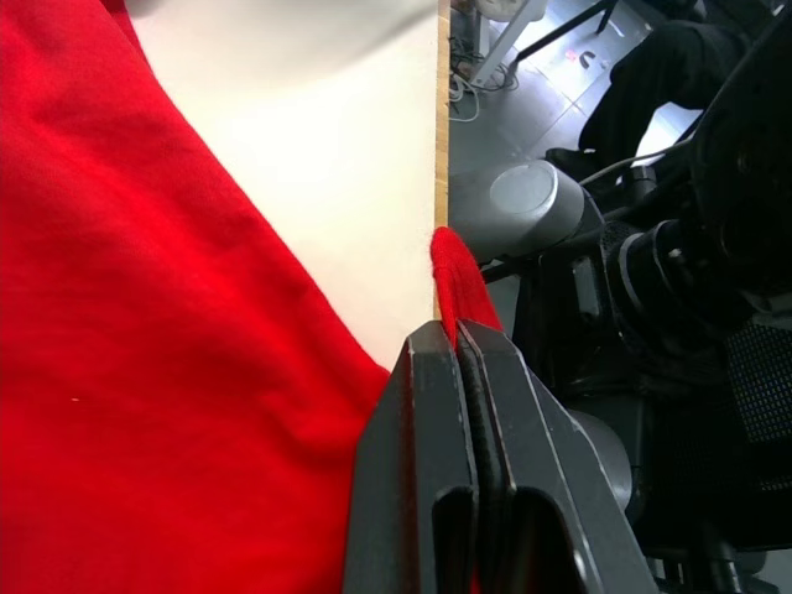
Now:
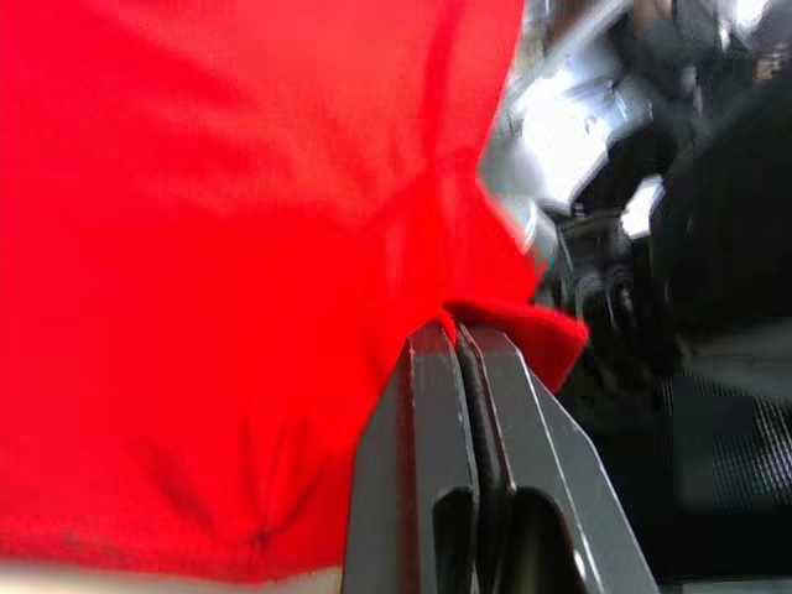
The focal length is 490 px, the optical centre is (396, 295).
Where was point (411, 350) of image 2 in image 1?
on the gripper
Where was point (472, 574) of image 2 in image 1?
on the gripper
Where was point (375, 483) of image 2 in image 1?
on the gripper
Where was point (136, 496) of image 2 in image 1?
out of view
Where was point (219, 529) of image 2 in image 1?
out of view
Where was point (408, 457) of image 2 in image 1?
on the gripper
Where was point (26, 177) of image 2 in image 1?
out of view
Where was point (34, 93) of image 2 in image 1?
out of view
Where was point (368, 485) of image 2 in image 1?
on the gripper
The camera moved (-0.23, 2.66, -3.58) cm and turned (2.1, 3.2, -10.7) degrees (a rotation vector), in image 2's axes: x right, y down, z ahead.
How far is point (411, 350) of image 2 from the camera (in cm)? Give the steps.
Match in image 1: it moves with the camera, so can't triangulate
Estimated depth ≈ 7.8 cm
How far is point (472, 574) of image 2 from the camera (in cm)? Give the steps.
Match in image 1: it moves with the camera, so can't triangulate
Estimated depth ≈ 6.4 cm
